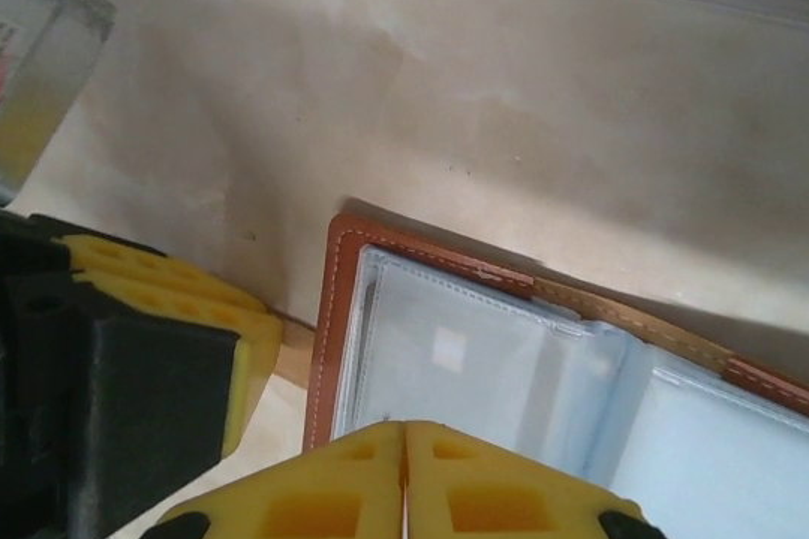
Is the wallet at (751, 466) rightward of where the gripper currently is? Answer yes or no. Yes
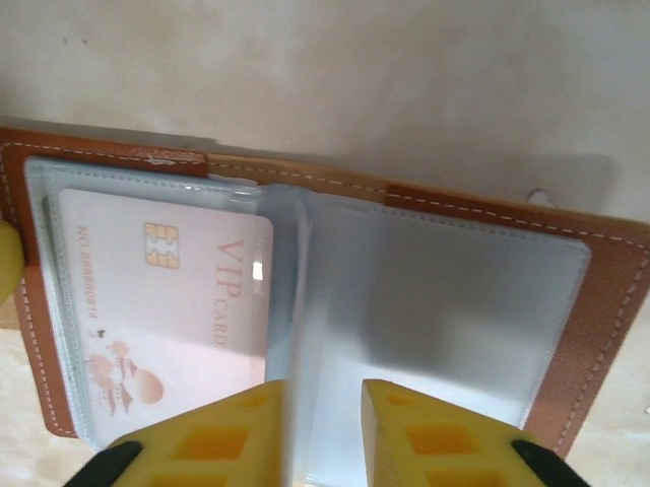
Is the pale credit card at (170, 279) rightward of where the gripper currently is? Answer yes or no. No
